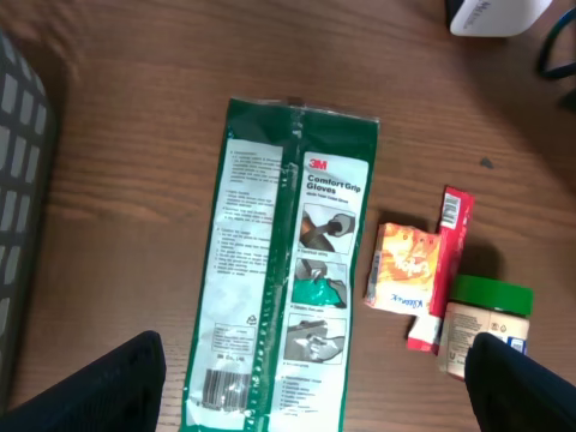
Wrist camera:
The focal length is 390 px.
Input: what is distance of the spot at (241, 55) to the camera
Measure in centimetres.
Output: roughly 36.7 cm
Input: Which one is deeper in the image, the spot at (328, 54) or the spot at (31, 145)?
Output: the spot at (328, 54)
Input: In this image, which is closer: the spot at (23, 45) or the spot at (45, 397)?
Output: the spot at (45, 397)
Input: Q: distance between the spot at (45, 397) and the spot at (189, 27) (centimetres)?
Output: roughly 36.5 cm
